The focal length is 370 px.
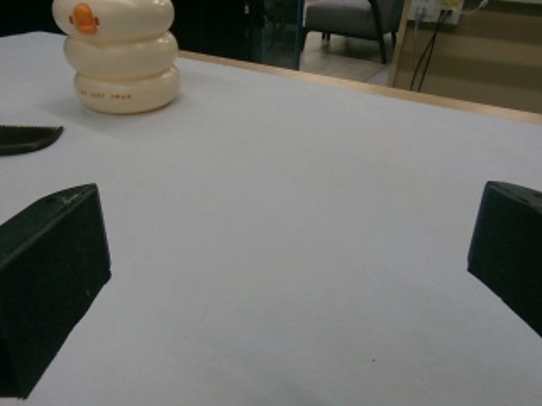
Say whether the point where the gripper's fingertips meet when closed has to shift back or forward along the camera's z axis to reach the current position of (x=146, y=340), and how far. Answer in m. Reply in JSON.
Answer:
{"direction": "forward", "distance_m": 0.040}

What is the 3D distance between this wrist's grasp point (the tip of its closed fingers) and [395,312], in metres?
0.087

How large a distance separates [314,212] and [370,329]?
0.086 metres

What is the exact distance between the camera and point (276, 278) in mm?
184

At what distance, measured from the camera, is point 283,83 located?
44.0 centimetres

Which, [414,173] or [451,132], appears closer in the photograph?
[414,173]

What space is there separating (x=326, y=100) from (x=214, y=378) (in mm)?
321

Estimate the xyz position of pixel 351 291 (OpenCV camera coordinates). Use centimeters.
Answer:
(3.8, 4.3, 17.8)

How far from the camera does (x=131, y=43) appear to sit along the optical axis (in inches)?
12.35

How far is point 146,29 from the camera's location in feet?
1.026

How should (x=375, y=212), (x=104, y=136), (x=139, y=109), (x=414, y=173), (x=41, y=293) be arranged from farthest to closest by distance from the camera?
1. (x=139, y=109)
2. (x=104, y=136)
3. (x=414, y=173)
4. (x=375, y=212)
5. (x=41, y=293)

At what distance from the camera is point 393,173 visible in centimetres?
27.1

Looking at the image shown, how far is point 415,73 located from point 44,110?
1.411 meters

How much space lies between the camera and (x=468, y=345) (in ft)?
0.508

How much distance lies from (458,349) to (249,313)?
0.089 meters

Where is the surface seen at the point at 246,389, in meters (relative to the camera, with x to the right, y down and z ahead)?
(-0.009, 0.070, 0.137)

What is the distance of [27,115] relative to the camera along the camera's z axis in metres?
0.341

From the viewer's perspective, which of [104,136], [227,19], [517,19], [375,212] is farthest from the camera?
[227,19]

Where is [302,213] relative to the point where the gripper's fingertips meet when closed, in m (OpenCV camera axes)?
(0.013, 0.000, 0.116)

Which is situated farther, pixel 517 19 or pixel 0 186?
pixel 517 19

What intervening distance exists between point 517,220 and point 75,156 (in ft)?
0.947

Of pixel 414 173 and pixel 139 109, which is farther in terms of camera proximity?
pixel 139 109

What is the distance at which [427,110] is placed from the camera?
37.7 centimetres

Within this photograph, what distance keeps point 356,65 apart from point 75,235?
3.449 m

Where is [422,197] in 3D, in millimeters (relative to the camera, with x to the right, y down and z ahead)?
(101, -4, 247)

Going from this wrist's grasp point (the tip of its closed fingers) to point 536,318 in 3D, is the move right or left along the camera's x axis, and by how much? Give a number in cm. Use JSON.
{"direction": "right", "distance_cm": 4.9}

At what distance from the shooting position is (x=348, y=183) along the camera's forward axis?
258 mm
